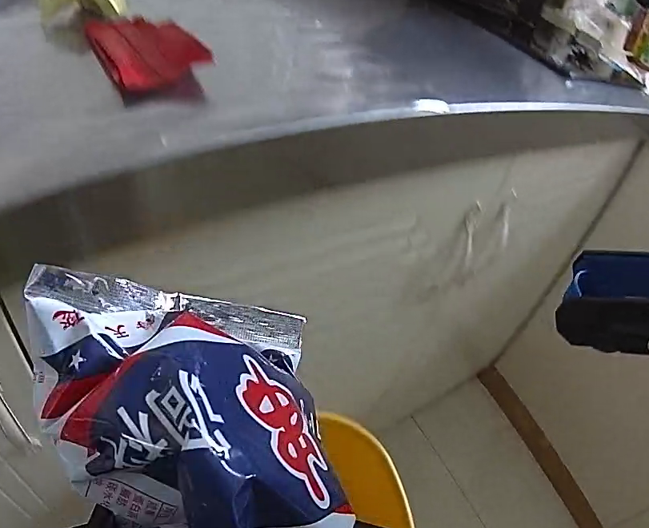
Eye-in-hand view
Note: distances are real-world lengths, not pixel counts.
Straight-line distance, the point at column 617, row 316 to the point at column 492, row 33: 503mm.
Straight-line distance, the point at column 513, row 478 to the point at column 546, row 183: 726mm.
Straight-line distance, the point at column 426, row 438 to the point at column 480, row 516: 206mm.
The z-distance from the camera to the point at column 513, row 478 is 958mm.
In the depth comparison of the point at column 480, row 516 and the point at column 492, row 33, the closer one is the point at column 492, row 33.
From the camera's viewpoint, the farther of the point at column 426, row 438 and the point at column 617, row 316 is the point at column 426, row 438.
